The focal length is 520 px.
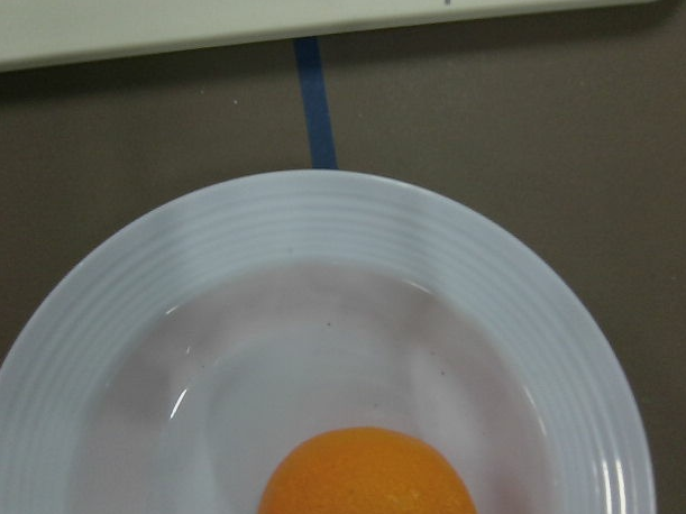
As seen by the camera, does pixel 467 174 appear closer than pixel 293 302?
No

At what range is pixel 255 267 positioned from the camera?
0.585 feet

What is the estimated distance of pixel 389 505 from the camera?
0.149 meters

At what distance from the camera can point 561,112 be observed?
21.8 centimetres

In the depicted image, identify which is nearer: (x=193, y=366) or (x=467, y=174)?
(x=193, y=366)

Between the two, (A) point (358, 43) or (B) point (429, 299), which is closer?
(B) point (429, 299)

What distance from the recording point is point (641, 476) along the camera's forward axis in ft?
0.542

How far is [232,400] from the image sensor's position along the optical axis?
0.193 meters

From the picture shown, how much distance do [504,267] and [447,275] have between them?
0.019 m

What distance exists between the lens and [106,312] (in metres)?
0.172

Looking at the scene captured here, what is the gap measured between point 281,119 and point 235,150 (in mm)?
23

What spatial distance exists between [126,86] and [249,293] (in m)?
0.107

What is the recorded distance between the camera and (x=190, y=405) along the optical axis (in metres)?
0.189

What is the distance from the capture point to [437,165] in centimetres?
21.5

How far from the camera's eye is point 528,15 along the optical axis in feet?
0.731

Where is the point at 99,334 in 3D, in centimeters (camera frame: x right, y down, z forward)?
(-8.1, 2.6, 17.2)

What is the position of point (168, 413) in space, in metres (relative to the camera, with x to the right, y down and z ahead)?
(-0.062, 0.056, 0.186)

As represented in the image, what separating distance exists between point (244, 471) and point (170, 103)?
14.9cm

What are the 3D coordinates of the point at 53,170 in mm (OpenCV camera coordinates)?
(-118, -35, 211)

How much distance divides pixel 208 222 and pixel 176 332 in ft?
0.131

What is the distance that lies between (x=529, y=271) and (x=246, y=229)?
0.312 ft
